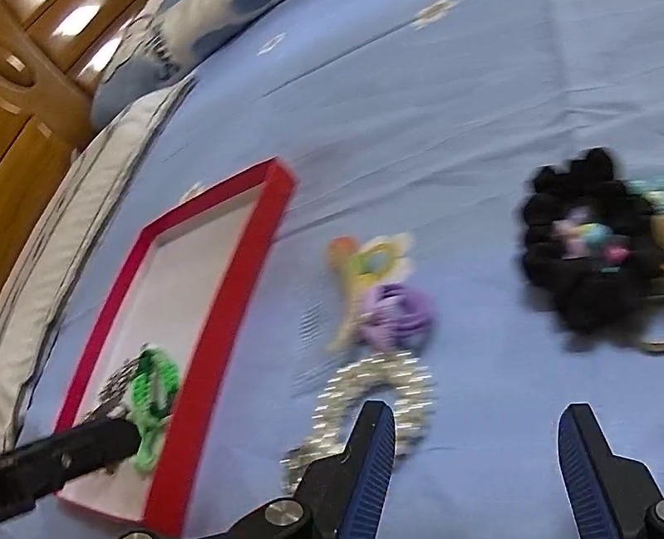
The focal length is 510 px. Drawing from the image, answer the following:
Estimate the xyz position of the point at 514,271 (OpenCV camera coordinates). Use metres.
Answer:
(0.080, 0.001, 0.215)

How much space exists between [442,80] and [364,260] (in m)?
0.161

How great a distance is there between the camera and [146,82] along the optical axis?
988mm

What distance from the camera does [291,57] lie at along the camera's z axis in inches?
24.29

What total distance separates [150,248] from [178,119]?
0.382m

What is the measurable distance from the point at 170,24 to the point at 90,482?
2.929 feet

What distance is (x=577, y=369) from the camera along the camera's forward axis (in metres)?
0.168

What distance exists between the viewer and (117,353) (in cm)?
45.3

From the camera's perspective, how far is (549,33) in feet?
1.002

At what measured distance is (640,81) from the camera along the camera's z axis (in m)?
0.229

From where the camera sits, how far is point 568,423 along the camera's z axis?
3.98 inches

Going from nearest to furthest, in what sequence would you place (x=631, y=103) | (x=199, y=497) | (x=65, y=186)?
(x=631, y=103), (x=199, y=497), (x=65, y=186)

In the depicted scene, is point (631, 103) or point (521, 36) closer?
point (631, 103)

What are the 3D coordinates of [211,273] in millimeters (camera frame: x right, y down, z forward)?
(-99, 3, 411)

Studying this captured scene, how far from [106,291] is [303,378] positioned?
1.365 feet

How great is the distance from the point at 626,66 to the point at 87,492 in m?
0.488

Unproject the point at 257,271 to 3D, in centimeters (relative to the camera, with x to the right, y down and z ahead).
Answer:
(-5.3, 0.2, 35.7)

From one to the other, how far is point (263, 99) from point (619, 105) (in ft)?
1.431

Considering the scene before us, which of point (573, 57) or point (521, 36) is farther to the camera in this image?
point (521, 36)

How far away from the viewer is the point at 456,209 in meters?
0.265

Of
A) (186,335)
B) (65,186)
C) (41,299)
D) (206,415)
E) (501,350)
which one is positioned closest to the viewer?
(501,350)

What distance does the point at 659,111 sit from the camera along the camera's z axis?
0.210 metres
